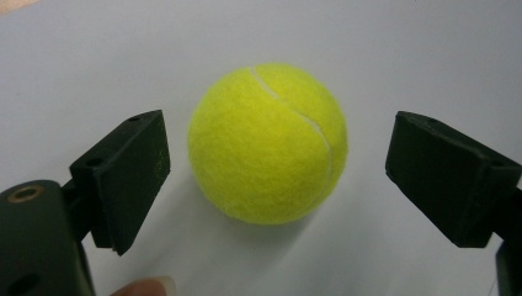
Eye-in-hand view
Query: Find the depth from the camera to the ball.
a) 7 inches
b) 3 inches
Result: b
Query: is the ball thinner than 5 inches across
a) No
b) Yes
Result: b
